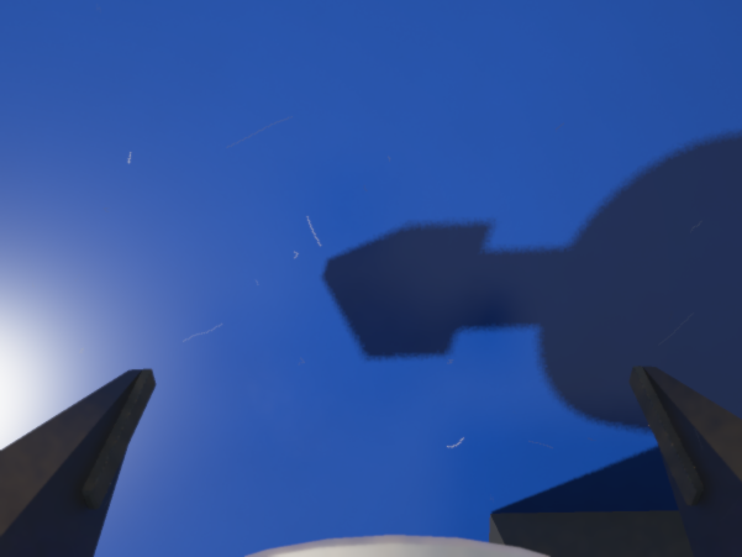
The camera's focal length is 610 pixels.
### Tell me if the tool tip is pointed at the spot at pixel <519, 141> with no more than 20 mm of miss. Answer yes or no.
no

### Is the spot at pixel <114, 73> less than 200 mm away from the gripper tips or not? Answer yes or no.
yes

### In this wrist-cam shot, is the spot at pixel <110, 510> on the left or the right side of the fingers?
left

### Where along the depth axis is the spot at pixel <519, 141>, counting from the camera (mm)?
180 mm

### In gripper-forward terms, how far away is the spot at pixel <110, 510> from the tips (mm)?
16 mm

